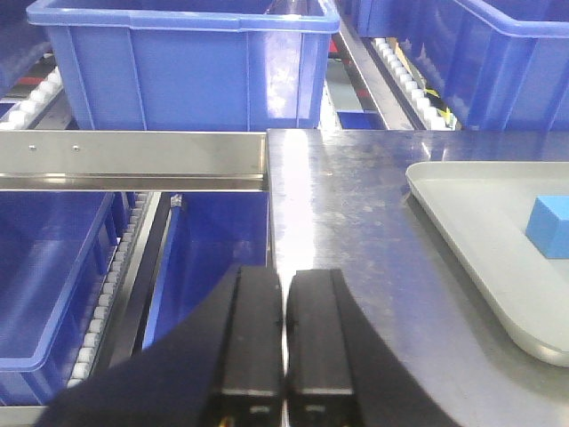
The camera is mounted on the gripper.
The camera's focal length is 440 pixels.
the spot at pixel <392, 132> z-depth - 0.561 metres
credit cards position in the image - No credit cards in this image
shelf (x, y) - <133, 160>
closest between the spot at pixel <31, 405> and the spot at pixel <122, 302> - The spot at pixel <31, 405>
